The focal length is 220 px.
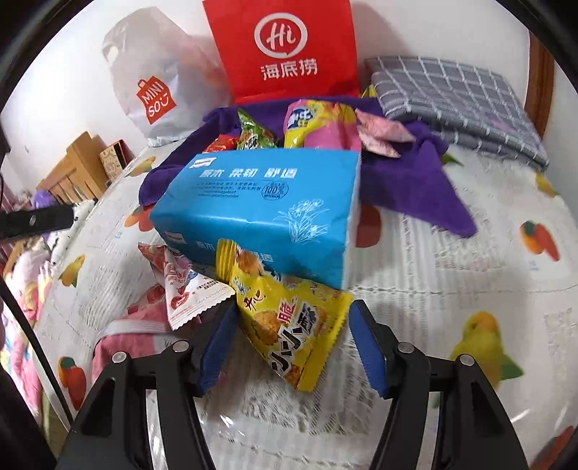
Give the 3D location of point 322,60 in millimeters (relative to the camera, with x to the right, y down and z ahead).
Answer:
(45, -289, 255)

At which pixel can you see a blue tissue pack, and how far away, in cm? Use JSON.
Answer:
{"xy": [260, 210], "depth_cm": 12.6}

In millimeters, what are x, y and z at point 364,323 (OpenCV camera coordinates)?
(32, 35, 92)

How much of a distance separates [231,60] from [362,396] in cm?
46.4

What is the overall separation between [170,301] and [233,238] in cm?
5.5

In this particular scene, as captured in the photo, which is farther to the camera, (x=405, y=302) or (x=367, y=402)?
(x=405, y=302)

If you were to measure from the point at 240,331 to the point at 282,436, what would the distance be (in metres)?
0.077

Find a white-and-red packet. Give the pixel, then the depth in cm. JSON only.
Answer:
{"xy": [188, 286], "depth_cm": 11.6}

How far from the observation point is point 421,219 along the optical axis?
17.3cm

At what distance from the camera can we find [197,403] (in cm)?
11.1

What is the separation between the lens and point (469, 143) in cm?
21.8

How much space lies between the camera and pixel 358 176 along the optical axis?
5.71 inches

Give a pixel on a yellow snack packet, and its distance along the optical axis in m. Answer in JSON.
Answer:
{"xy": [289, 318], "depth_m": 0.110}

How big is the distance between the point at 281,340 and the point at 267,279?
0.032m

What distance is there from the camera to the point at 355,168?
0.137 meters

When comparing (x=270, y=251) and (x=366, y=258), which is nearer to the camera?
(x=270, y=251)

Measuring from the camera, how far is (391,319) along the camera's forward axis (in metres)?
0.131

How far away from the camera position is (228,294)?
0.109m

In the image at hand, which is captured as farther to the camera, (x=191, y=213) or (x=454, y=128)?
(x=454, y=128)

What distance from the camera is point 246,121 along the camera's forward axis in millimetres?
224
